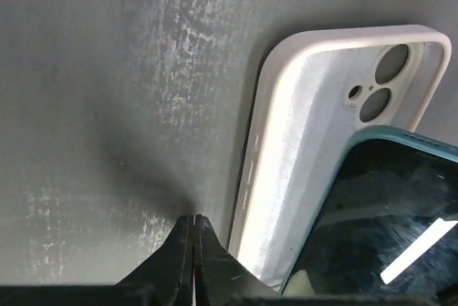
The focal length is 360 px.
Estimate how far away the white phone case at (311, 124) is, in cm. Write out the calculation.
Actual size ≈ 9.4 cm
Edge pixels: (234, 214), (399, 25)
Apparent size = √((399 − 234)² + (214 − 25)²) = 251 px
Depth = focal length × actual size ÷ apparent size = 360 × 9.4 ÷ 251 = 13.5 cm
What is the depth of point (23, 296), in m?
0.034
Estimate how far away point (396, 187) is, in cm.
11.6
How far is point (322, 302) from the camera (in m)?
0.033
